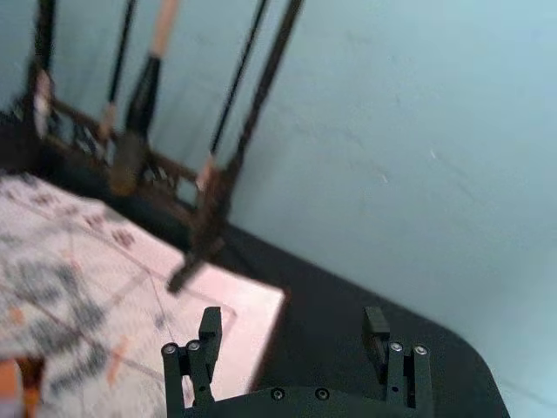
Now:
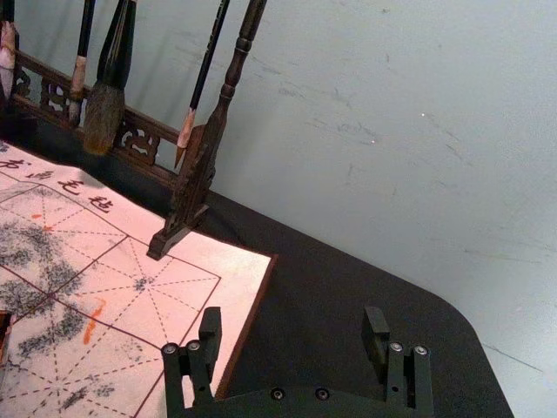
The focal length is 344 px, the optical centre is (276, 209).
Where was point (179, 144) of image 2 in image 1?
[199, 186]
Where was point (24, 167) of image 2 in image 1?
[54, 205]
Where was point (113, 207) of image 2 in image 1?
[135, 243]
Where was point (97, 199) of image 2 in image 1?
[120, 236]
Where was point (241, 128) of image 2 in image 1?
[256, 164]
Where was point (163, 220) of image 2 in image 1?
[181, 256]
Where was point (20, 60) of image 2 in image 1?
[54, 106]
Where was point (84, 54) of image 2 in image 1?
[112, 101]
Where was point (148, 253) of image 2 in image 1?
[167, 289]
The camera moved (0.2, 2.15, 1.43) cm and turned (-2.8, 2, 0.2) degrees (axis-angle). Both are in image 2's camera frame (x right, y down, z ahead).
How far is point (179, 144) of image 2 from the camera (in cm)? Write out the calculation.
Match in image 1: (199, 186)
Lens distortion: small
Without the rotation = (199, 186) rotated by (2.8, -2, -0.2) degrees = (186, 169)
Parallax in y = 169 − 144 = 25 px
Pixels from centre = 169 − 209 = -40 px
Depth = (focal length × move down − pixels from centre × move ahead) ÷ parallax = (344 × 2.15 − (-40) × 1.43) ÷ 25 = (739.6 − (-57.2)) ÷ 25 = 796.8 ÷ 25 = 31.9 cm
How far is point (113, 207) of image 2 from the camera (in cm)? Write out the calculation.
Match in image 1: (135, 243)
Lens distortion: small
Without the rotation = (135, 243) rotated by (2.8, -2, -0.2) degrees = (121, 227)
Parallax in y = 227 − 207 = 20 px
Pixels from centre = 227 − 209 = 18 px
Depth = (focal length × move down − pixels from centre × move ahead) ÷ parallax = (344 × 2.15 − 18 × 1.43) ÷ 20 = (739.6 − 25.74) ÷ 20 = 713.86 ÷ 20 = 35.7 cm
